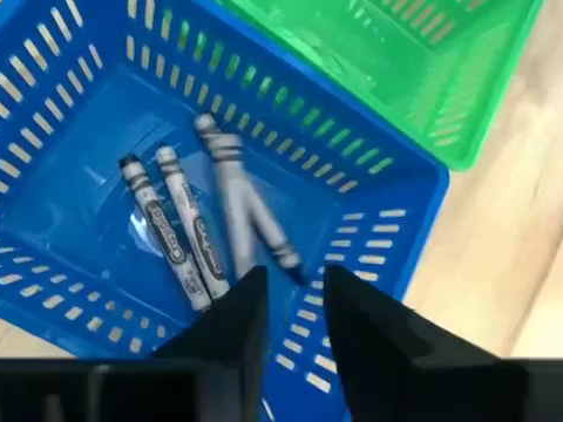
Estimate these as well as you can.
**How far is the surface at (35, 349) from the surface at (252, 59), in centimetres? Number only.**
13.6

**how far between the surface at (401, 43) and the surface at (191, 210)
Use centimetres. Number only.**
15.4

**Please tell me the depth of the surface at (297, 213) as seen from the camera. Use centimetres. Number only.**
18.1

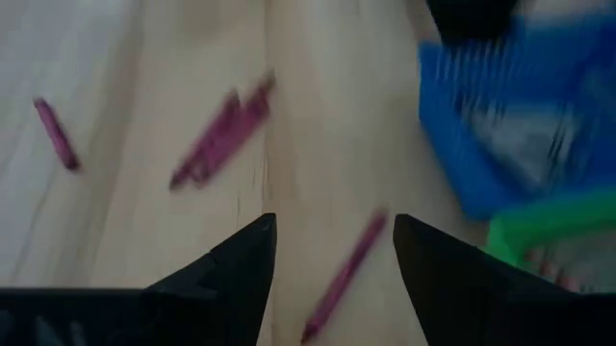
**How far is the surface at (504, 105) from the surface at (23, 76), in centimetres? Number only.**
40.7

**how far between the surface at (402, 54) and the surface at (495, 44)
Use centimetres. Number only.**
13.4

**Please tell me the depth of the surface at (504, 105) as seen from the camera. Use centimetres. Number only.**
23.3

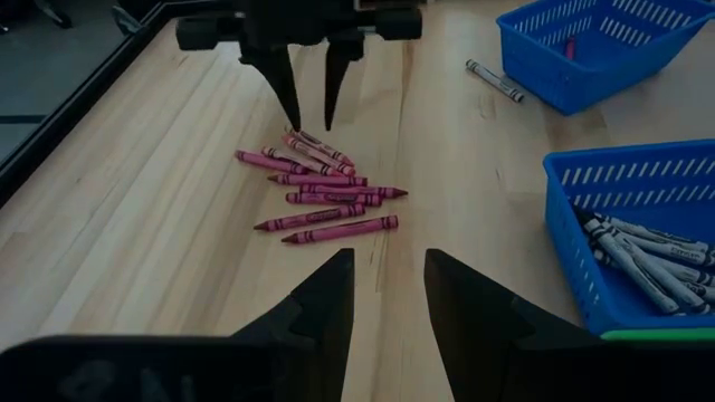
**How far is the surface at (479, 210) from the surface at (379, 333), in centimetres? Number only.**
12.2

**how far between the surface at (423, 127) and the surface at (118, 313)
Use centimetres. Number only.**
29.6

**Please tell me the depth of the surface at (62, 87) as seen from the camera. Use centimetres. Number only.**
215.9

